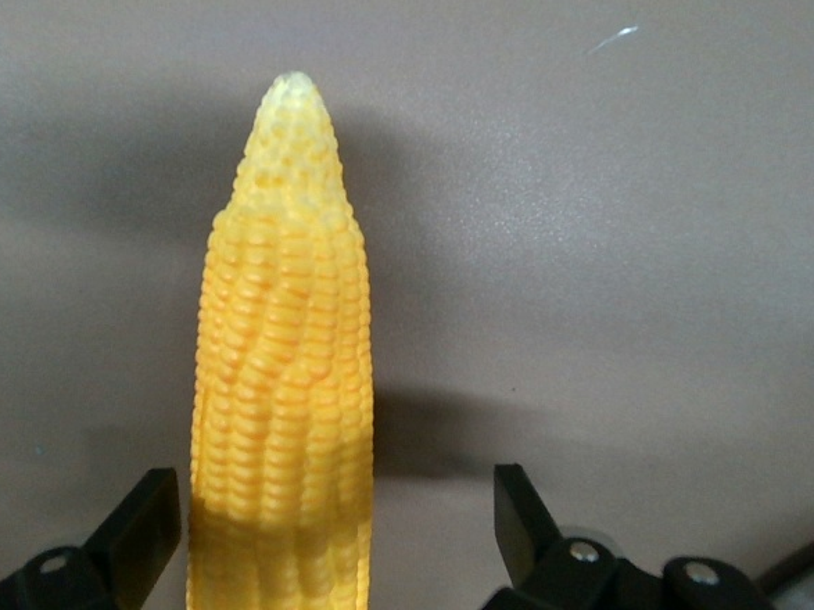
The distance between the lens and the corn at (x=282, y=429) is 0.122 meters.
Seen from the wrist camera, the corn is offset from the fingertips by 0.010 meters to the left.
